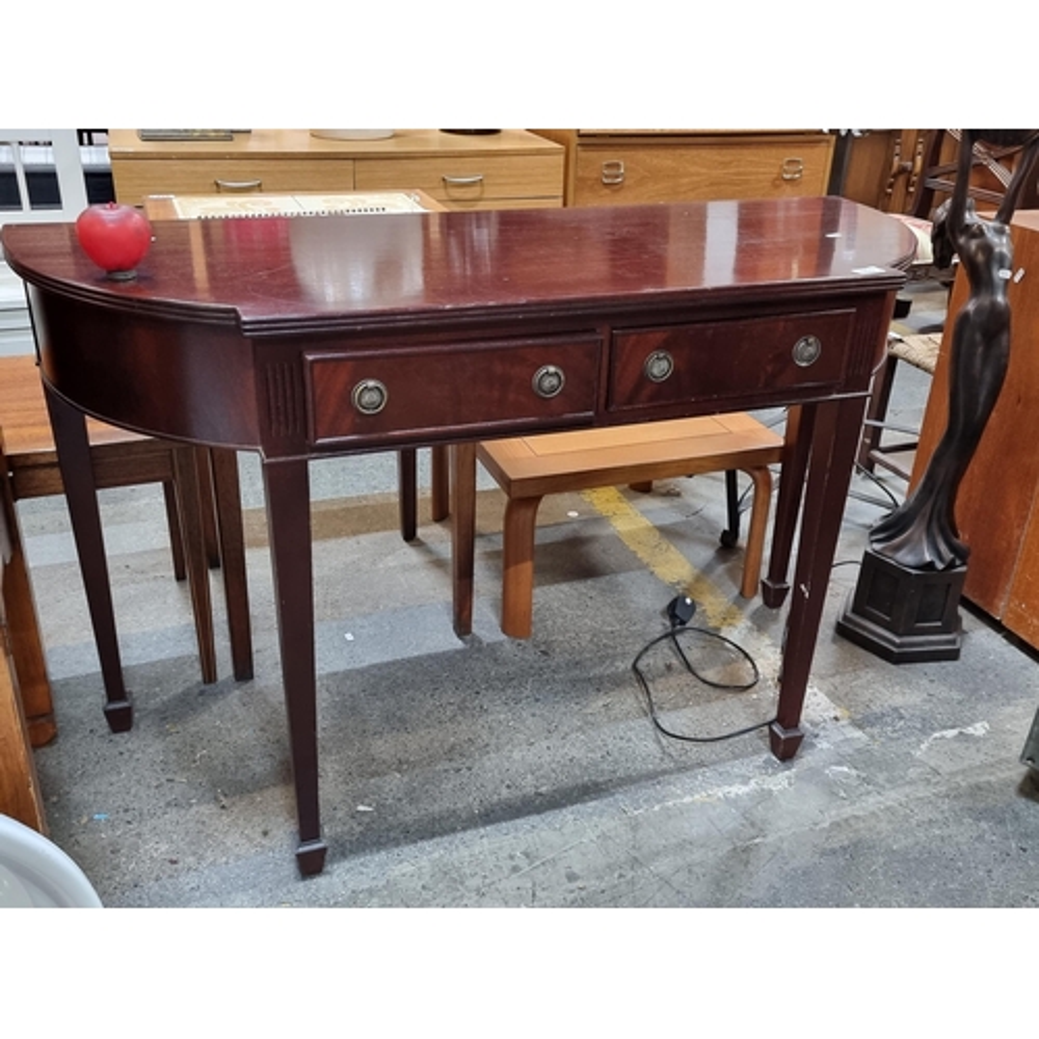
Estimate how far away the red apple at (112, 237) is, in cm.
123.5
